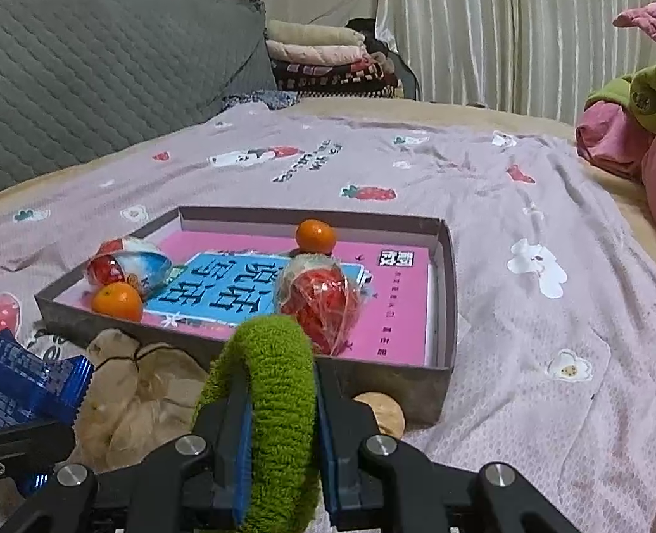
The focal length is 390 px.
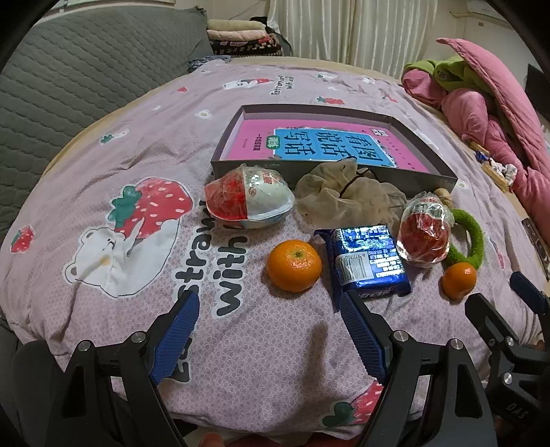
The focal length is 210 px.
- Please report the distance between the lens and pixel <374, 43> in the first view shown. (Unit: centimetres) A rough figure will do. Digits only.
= 211
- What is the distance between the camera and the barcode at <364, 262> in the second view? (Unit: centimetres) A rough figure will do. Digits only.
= 14
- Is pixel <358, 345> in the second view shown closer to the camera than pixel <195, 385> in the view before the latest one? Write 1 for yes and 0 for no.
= 1
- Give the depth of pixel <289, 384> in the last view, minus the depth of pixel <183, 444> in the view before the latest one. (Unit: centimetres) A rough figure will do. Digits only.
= 4
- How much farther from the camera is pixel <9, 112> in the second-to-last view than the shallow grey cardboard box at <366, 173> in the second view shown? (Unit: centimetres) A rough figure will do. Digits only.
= 41
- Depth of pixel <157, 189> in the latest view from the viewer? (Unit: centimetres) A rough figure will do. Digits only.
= 21
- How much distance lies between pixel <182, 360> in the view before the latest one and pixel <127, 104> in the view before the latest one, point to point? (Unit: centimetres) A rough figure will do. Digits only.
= 105
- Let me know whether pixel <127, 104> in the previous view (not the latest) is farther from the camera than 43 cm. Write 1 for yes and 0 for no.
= 1
